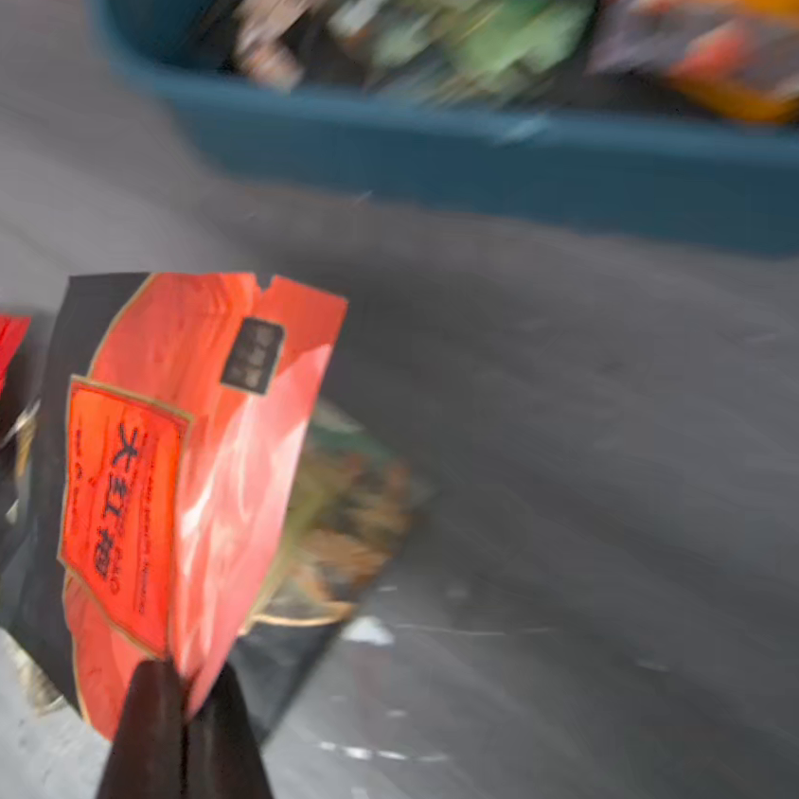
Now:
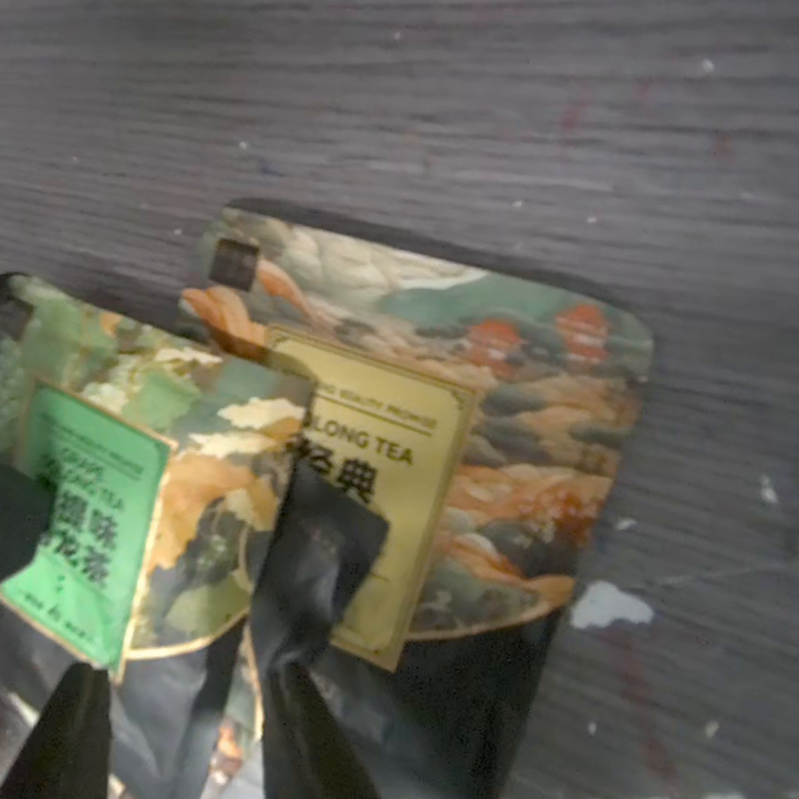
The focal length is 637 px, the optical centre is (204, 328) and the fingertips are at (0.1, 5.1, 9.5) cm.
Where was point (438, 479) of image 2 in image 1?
[301, 528]
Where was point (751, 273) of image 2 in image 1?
[479, 478]
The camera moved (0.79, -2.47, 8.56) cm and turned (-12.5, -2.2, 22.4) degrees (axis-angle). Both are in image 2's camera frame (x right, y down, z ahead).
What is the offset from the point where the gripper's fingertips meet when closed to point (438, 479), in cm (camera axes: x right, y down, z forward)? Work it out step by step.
Same point in image 1: (301, 528)
Lens distortion: small
With the camera's turn undone = (301, 528) rotated by (12.5, 2.2, -22.4) degrees = (363, 333)
Parallax in y = 333 - 479 = -146 px
Pixels from centre = 333 - 328 = 5 px
Depth = (focal length × move down - pixels from centre × move ahead) / parallax = (637 × (-2.47) - 5 × 8.56) / (-146) = (-1573.39 - 42.8) / (-146) = -1616.19 / (-146) = 11.1 cm
Right of the camera ≈ 4.1 cm
Down from the camera ≈ 2.4 cm
From the fingertips = (right, down, depth) - fingertips = (4.1, 2.4, 11.1) - (0.1, 5.1, 9.5) = (4.0, -2.7, 1.6) cm
Is that point where the fingertips would close? no
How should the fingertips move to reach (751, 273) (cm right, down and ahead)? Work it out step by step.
Same point in image 1: (479, 478)
Lens distortion: small
With the camera's turn undone = (479, 478) rotated by (12.5, 2.2, -22.4) degrees = (516, 220)
Parallax in x = 516 - 751 = -235 px
Pixels from centre = 516 - 204 = 312 px
Depth = (focal length × move right - pixels from centre × move ahead) / parallax = (637 × 0.79 - 312 × 8.56) / (-235) = (503.23 - 2670.72) / (-235) = -2167.49 / (-235) = 9.2 cm
Right of the camera = (x - centre x) × depth / focal length = (751 - 204) × 9.2 / 637 = 7.9 cm
Down from the camera = (y - centre y) × depth / focal length = (273 - 328) × 9.2 / 637 = -0.8 cm
From the fingertips = (right, down, depth) - fingertips = (7.9, -0.8, 9.2) - (0.1, 5.1, 9.5) = (7.8, -5.9, -0.3) cm
Is that point where the fingertips would close? no
